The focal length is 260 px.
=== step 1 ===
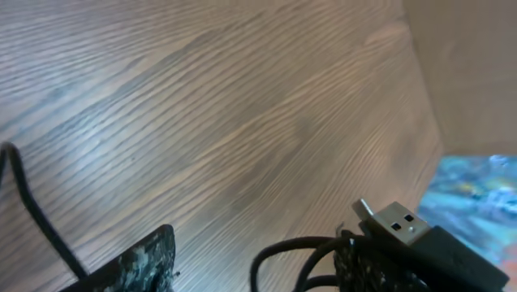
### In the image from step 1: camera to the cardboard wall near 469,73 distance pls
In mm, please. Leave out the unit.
667

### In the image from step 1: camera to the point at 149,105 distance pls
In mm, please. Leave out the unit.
272

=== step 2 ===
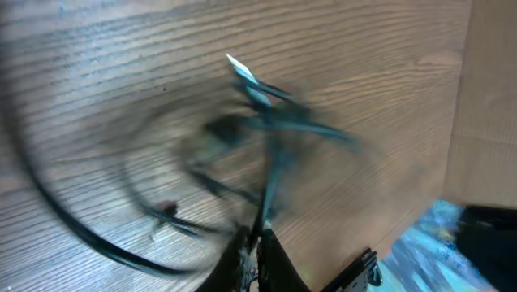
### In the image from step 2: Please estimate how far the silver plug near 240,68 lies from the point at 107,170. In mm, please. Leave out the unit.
158

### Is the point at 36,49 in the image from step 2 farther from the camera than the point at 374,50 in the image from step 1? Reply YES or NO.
NO.

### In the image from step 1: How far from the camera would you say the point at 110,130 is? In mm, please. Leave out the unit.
248

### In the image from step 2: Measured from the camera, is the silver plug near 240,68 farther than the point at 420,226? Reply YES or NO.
NO.

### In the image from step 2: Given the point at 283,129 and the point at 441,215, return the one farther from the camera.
point at 441,215

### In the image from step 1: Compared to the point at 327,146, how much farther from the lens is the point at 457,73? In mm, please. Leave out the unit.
235

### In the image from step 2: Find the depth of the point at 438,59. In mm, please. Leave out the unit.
572

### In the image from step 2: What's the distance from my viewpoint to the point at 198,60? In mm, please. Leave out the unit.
247

